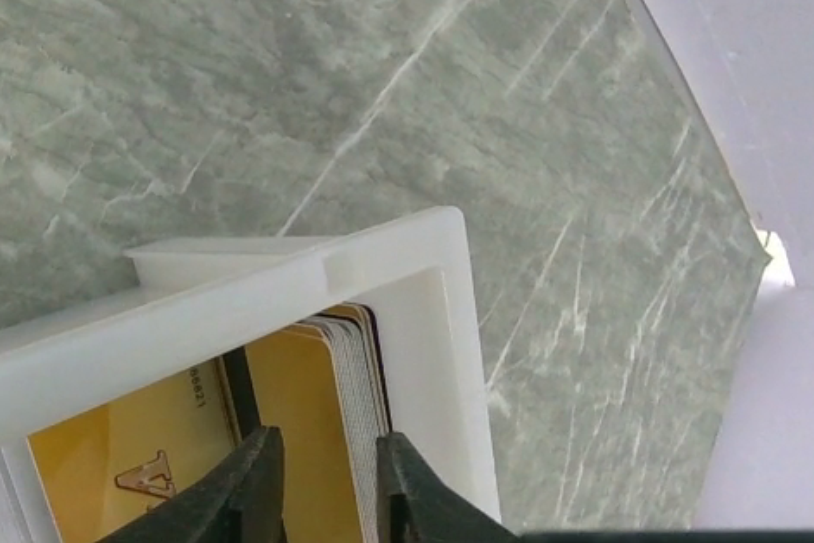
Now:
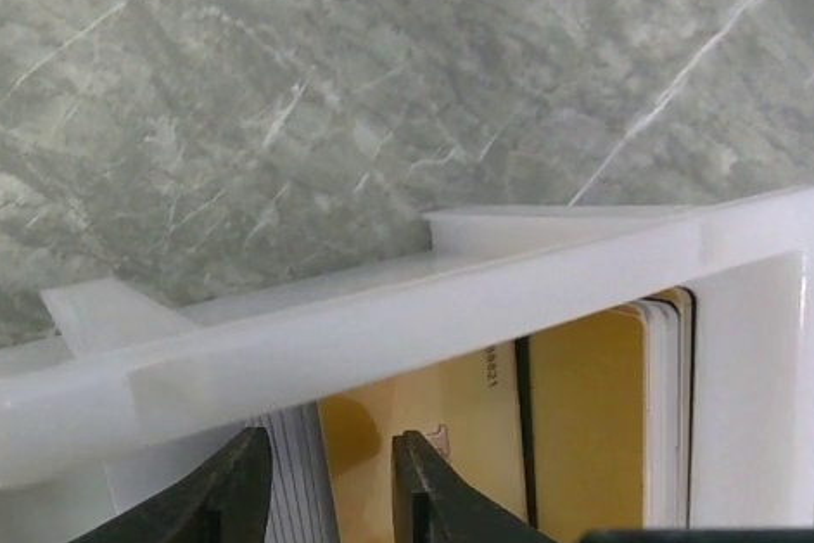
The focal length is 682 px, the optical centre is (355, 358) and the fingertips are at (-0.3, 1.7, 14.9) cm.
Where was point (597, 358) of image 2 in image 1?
[299, 373]
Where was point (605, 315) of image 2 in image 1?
[285, 334]
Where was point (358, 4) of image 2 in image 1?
[18, 45]
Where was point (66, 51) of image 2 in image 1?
out of view
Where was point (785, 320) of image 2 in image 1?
[440, 328]
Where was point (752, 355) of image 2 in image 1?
[422, 360]
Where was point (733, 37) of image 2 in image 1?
[428, 56]
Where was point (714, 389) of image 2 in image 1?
[399, 393]
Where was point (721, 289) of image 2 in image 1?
[389, 302]
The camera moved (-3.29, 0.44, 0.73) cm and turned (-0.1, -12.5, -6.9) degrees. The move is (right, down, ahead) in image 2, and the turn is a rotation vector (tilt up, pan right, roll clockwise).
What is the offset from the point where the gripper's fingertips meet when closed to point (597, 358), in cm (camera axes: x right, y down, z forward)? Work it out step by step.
Match in image 1: (299, 373)
Lens distortion: small
With the camera's turn undone = (299, 373) rotated by (0.1, 12.5, 6.9) degrees = (447, 374)
Disparity in x = 447 - 597 = -150 px
Pixels from centre = 447 - 355 = 92 px
Depth = (focal length * move right - pixels from centre * move ahead) / disparity = (682 * (-3.29) - 92 * 0.73) / (-150) = (-2243.78 - 67.16) / (-150) = -2310.94 / (-150) = 15.4 cm
Right of the camera = (x - centre x) * depth / focal length = (597 - 355) * 15.4 / 682 = 5.5 cm
Down from the camera = (y - centre y) * depth / focal length = (358 - 358) * 15.4 / 682 = 0.0 cm
Offset = (right, down, depth) - fingertips = (5.5, 0.0, 15.4) - (-0.3, 1.7, 14.9) = (5.8, -1.7, 0.5) cm
Is that point where the fingertips would close? no
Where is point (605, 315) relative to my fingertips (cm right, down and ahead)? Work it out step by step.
Match in image 1: (285, 334)
Lens distortion: small
With the camera's turn undone = (285, 334) rotated by (0.1, 12.5, 6.9) degrees = (438, 334)
Disparity in x = 438 - 605 = -167 px
Pixels from centre = 438 - 355 = 83 px
Depth = (focal length * move right - pixels from centre * move ahead) / disparity = (682 * (-3.29) - 83 * 0.73) / (-167) = (-2243.78 - 60.59) / (-167) = -2304.37 / (-167) = 13.8 cm
Right of the camera = (x - centre x) * depth / focal length = (605 - 355) * 13.8 / 682 = 5.1 cm
Down from the camera = (y - centre y) * depth / focal length = (315 - 358) * 13.8 / 682 = -0.9 cm
Offset = (right, down, depth) - fingertips = (5.1, -0.9, 13.8) - (-0.3, 1.7, 14.9) = (5.4, -2.6, -1.1) cm
Is that point where the fingertips would close? no
